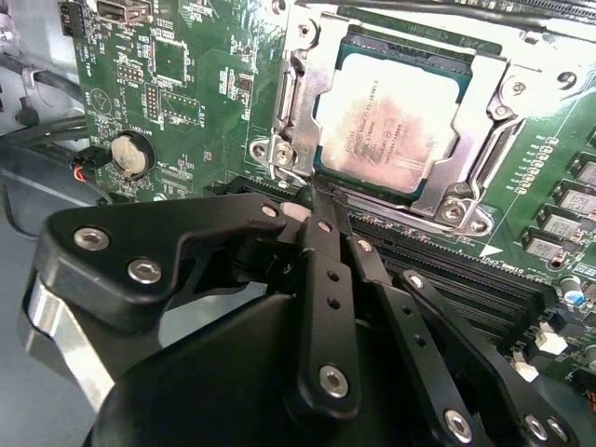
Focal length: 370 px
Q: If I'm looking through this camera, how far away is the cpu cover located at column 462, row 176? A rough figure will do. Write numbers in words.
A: thirteen centimetres
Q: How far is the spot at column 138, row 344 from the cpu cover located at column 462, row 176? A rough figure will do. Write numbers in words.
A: eleven centimetres
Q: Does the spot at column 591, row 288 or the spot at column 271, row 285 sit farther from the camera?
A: the spot at column 591, row 288
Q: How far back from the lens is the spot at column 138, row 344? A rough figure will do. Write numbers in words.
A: seven centimetres
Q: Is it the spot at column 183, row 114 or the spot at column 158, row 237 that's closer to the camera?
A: the spot at column 158, row 237
